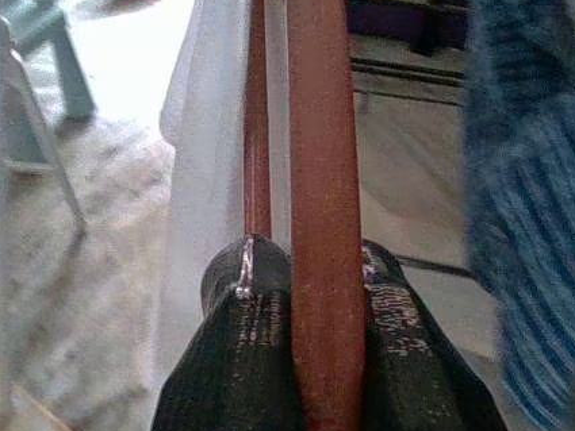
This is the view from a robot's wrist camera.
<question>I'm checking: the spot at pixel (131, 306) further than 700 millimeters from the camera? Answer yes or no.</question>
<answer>Yes</answer>
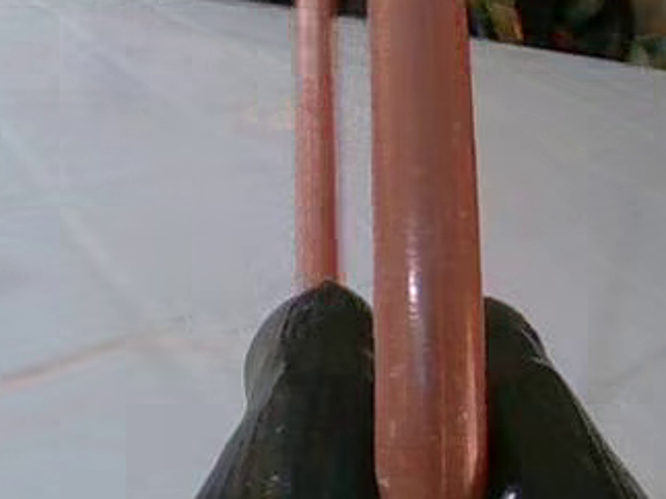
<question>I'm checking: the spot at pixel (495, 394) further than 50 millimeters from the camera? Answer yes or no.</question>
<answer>Yes</answer>
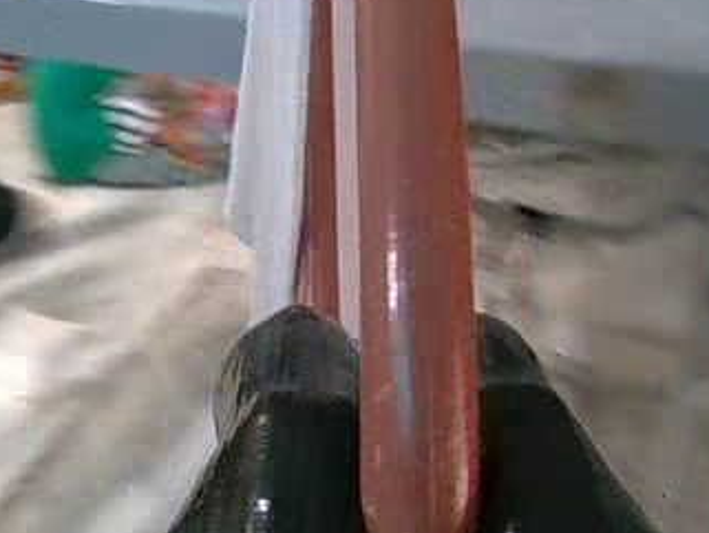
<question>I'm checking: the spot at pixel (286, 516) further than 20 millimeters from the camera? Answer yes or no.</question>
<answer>Yes</answer>
